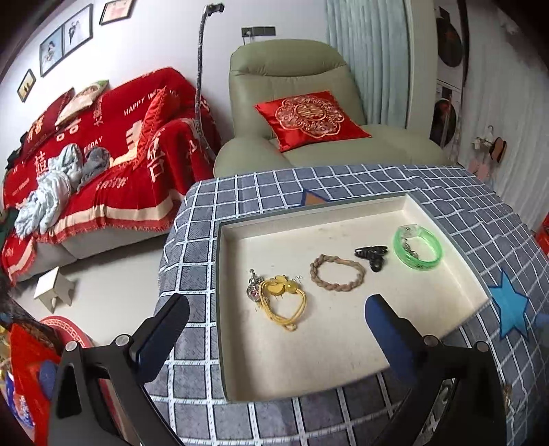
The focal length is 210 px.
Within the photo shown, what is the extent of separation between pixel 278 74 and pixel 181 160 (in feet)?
2.442

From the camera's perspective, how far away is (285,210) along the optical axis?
27.2 cm

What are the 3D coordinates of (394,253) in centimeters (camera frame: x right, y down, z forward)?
(15.0, 2.4, 24.2)

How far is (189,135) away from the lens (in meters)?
0.689

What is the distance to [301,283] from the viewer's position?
0.225 metres

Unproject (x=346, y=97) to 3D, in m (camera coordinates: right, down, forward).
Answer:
(0.406, -0.811, 1.011)

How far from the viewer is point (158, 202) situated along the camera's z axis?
72.9cm

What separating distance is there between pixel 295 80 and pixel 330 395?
4.208 ft

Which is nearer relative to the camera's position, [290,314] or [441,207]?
[290,314]

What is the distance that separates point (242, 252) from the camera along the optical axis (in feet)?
0.879

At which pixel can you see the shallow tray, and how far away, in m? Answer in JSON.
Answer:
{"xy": [343, 364], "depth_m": 0.157}

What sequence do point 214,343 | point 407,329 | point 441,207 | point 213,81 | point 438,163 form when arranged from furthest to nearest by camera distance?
point 213,81
point 438,163
point 441,207
point 214,343
point 407,329

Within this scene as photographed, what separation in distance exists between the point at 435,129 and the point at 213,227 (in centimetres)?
187.1

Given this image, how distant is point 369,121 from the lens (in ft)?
3.699

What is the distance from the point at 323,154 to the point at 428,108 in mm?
963

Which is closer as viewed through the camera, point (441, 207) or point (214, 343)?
point (214, 343)

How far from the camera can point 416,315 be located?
0.178 metres

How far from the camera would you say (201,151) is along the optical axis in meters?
0.723
